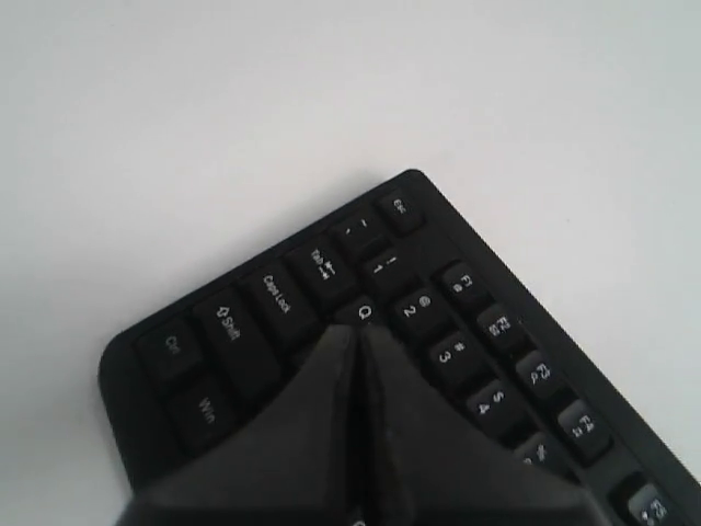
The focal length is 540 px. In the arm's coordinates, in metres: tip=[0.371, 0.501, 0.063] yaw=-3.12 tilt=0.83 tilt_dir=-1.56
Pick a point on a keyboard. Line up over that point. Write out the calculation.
Keyboard: pixel (395, 260)
Where the gripper would land: (346, 437)
Offset right in the image ≈ 0.017 m
Offset up in the image ≈ 0.059 m
Image right, in the arm's axes = (cos(yaw), sin(yaw)) = (cos(-3.12), sin(-3.12)) = (-1.000, -0.022)
Image up, in the arm's axes = (-sin(yaw), cos(yaw)) = (0.022, -1.000)
Move = offset right * image right + offset up * image up = 0.017 * (-1.000, -0.022) + 0.059 * (0.022, -1.000) = (-0.016, -0.059) m
New position = tip + move = (0.371, 0.501) + (-0.016, -0.059) = (0.355, 0.442) m
Length of the move = sqrt((-0.016)^2 + (-0.059)^2) = 0.061 m
Lined up before the move (within 0.02 m)? 0.061 >= 0.02, so no
